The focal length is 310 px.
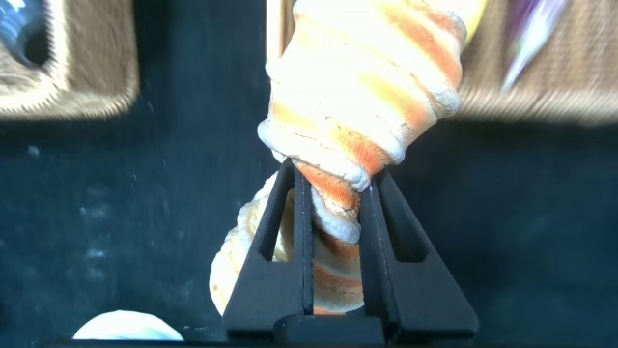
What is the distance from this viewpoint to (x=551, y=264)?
234mm

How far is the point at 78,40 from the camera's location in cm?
16.8

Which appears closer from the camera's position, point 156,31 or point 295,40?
point 295,40

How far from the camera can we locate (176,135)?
0.764 ft

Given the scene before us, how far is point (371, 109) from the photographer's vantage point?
0.095 m

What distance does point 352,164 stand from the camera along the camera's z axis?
0.098m

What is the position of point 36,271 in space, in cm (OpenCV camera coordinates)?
(-22.1, 7.6, 25.4)

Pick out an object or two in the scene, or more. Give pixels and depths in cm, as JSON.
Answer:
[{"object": "ridged tan bread roll", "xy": [357, 87], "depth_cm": 9.5}]

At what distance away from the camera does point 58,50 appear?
0.157m

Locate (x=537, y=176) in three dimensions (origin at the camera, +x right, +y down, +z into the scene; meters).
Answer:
(0.168, -0.001, 0.226)

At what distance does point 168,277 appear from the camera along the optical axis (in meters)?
0.247

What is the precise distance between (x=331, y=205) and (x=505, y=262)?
0.200m

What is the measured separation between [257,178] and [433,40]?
16.4 centimetres

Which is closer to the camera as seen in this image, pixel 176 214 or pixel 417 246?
pixel 417 246

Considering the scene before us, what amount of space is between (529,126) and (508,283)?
119 millimetres

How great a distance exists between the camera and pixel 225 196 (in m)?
0.237

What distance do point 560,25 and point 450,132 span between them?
99 millimetres

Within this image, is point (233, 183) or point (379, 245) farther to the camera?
point (233, 183)
